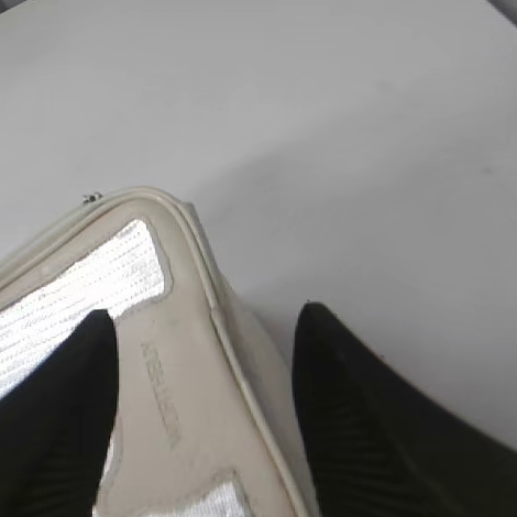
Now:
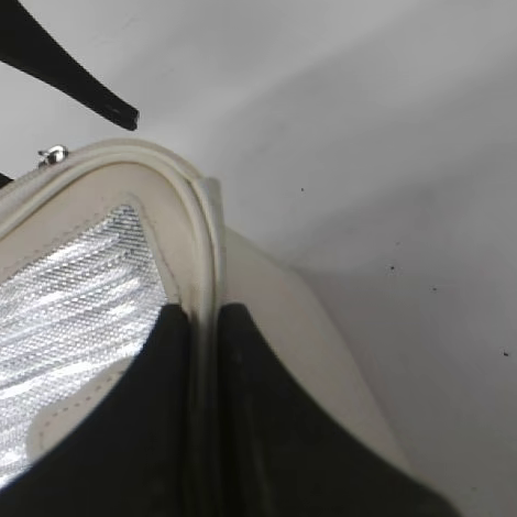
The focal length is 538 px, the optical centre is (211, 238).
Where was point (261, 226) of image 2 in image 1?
[223, 269]
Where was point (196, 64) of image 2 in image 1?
[174, 157]
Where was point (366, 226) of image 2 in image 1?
[297, 267]
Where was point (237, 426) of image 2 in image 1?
on the gripper
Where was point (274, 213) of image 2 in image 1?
[232, 261]
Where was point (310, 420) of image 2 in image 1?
on the gripper
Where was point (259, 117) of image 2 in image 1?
[221, 194]
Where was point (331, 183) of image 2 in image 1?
[273, 239]
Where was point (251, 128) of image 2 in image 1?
[215, 202]
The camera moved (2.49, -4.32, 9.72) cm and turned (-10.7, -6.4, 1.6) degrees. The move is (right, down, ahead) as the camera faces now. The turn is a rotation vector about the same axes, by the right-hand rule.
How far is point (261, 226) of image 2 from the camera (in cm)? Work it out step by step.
In image 1: (223, 269)
Lens distortion: small
Without the rotation = (223, 269) rotated by (10.7, 6.4, -1.6) degrees = (283, 167)
Disparity in y = 167 - 226 = -59 px
Pixels from centre = 167 - 238 = -71 px
Depth = (focal length × move down - pixels from centre × move ahead) / disparity = (538 × (-4.32) - (-71) × 9.72) / (-59) = (-2324.16 - (-690.12)) / (-59) = -1634.04 / (-59) = 27.7 cm
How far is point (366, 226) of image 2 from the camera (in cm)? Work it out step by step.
In image 1: (297, 267)
Lens distortion: small
Without the rotation = (297, 267) rotated by (10.7, 6.4, -1.6) degrees = (361, 162)
Disparity in y = 162 - 226 = -64 px
Pixels from centre = 162 - 238 = -76 px
Depth = (focal length × move down - pixels from centre × move ahead) / disparity = (538 × (-4.32) - (-76) × 9.72) / (-64) = (-2324.16 - (-738.72)) / (-64) = -1585.44 / (-64) = 24.8 cm
